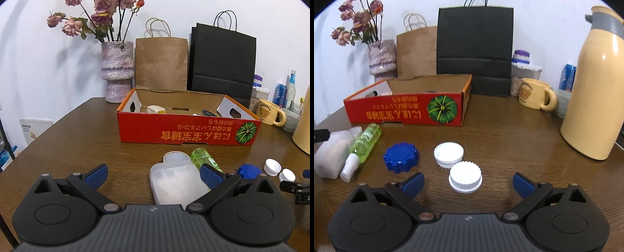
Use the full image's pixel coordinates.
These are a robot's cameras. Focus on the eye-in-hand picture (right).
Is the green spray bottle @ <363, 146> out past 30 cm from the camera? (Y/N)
N

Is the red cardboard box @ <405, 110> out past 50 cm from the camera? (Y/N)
N

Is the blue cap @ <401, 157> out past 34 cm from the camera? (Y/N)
N

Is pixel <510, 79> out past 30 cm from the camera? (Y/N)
Y

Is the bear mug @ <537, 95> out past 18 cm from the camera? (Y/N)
Y

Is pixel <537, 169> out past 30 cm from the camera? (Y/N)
N

